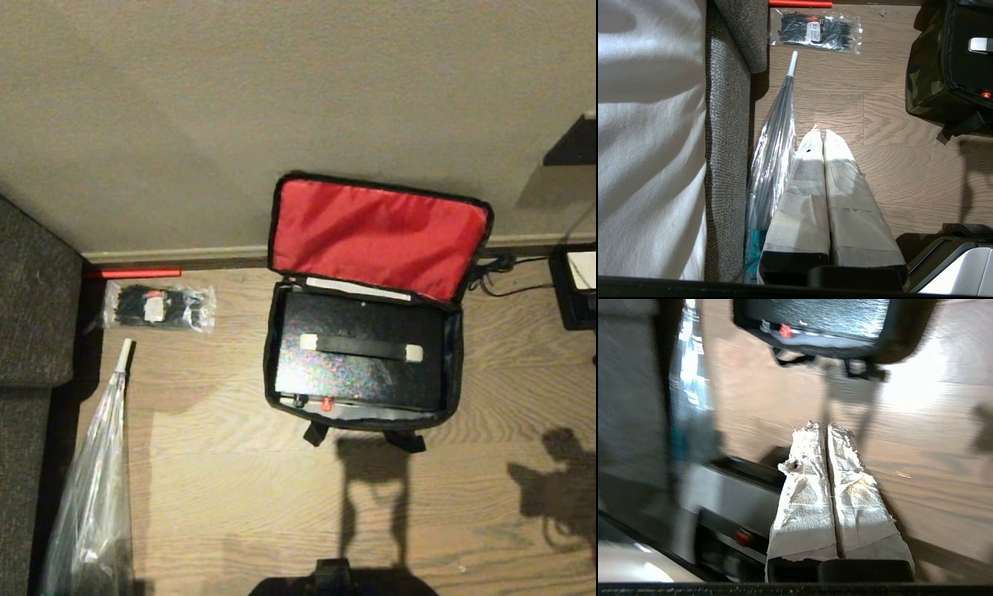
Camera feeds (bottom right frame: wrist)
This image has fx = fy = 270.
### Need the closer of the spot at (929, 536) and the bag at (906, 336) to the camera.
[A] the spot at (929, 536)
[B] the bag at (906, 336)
[B]

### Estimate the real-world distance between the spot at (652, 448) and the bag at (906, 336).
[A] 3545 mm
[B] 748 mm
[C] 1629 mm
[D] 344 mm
[B]

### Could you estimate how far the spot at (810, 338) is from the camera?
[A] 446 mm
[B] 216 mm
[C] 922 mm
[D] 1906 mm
[A]

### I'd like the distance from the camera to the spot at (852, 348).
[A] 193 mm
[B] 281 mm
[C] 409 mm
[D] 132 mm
[C]

